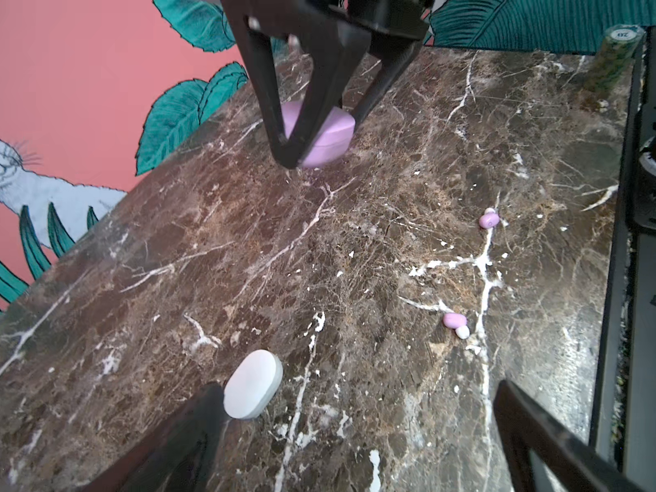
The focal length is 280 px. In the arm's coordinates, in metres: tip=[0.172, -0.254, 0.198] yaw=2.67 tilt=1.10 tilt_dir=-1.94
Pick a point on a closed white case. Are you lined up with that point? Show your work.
Closed white case: pixel (253, 384)
Spot straight below the gripper: (397, 428)
Gap right in the picture ≈ -0.130 m
Gap up in the picture ≈ 0.035 m
Picture right, in the arm's axes = (cos(yaw), sin(yaw)) = (cos(2.67), sin(2.67)) = (-0.891, 0.454)
Picture up, in the arm's axes = (-sin(yaw), cos(yaw)) = (-0.454, -0.891)
Move = gap right × picture right + gap up × picture up = -0.130 × (-0.891, 0.454) + 0.035 × (-0.454, -0.891) = (0.100, -0.090) m
New position = tip + move = (0.172, -0.254) + (0.100, -0.090) = (0.272, -0.344) m
Length of the move = √(0.100² + (-0.090)²) = 0.135 m
Lined up (within 0.02 m)? 0.135 ≥ 0.02, so no
